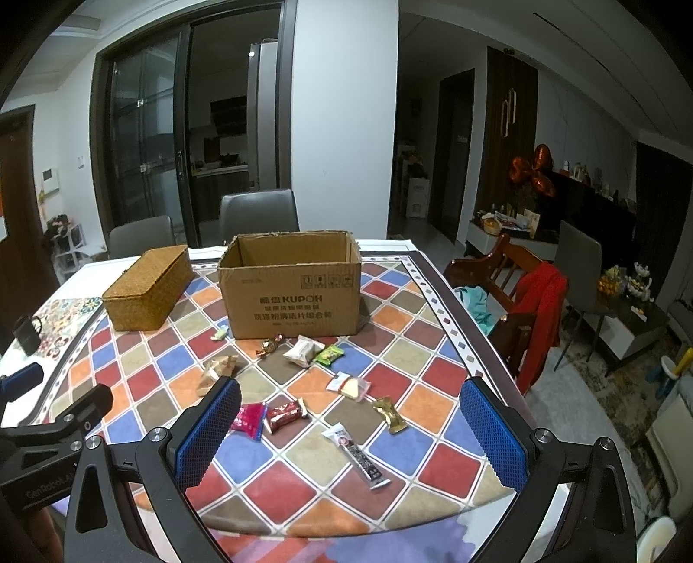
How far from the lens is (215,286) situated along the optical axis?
62.4cm

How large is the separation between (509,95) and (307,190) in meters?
2.197

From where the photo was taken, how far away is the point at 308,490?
0.251 metres

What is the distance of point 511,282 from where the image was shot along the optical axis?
2173mm

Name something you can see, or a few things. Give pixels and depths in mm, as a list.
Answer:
- red garment (536, 303): 643 mm
- red candy (286, 415): 326 mm
- gold candy (390, 414): 339 mm
- long black-and-white stick (359, 454): 283 mm
- open cardboard box (289, 288): 414 mm
- green candy (329, 354): 431 mm

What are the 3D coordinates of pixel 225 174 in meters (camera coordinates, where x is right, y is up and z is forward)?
(-1.682, 1.669, 3.052)

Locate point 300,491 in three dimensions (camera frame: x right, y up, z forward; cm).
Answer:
(-5.8, -22.6, 25.0)

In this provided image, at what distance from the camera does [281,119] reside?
47.94 inches

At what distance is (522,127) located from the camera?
185.5cm

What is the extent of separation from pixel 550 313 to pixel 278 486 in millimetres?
749

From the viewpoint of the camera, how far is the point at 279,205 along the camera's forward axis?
1.184 m

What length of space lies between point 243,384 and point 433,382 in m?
0.302

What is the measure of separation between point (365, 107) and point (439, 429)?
5.100ft

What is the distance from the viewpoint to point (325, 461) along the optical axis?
0.945ft

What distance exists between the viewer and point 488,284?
90.4 cm

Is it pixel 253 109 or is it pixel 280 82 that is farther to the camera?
pixel 253 109

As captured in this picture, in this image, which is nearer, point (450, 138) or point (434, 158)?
point (450, 138)

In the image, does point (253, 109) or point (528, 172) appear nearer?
point (253, 109)
